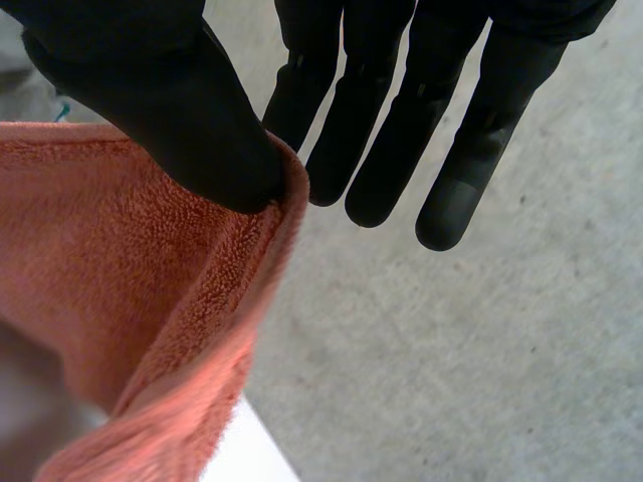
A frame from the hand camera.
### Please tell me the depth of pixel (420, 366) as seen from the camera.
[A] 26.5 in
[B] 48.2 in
[A]

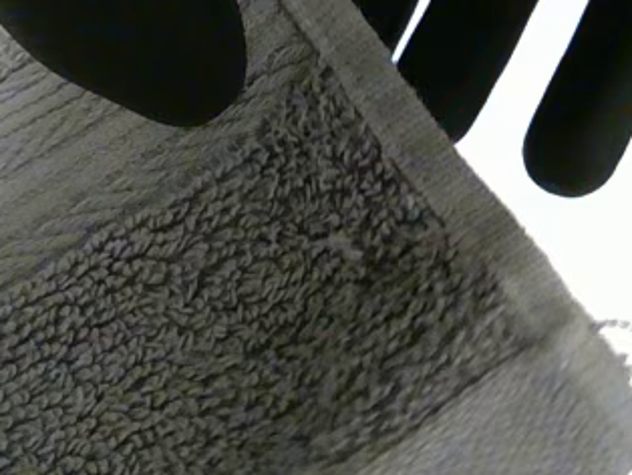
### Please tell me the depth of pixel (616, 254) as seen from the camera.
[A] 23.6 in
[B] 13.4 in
[B]

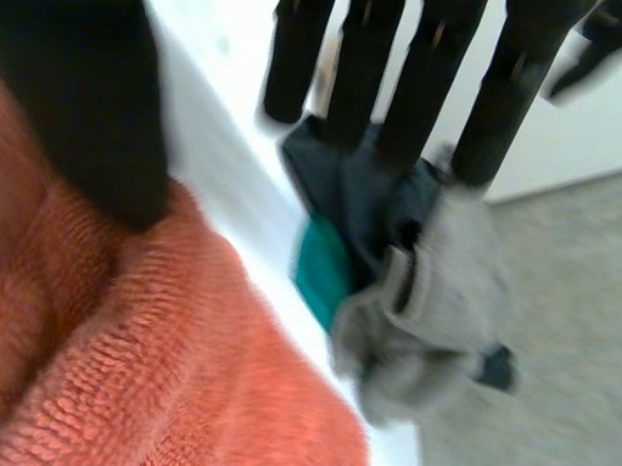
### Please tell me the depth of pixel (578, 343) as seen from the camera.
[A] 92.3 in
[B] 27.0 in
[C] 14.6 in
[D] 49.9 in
[B]

